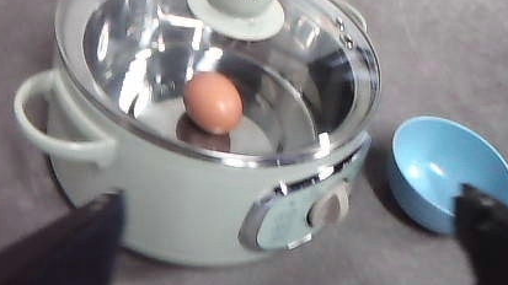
- Gripper's trailing side when heading for the brown egg at pixel (213, 102), camera view: left or right?
- right
- If this photo were flipped upside down, would the brown egg at pixel (213, 102) appear below the lid?
- no
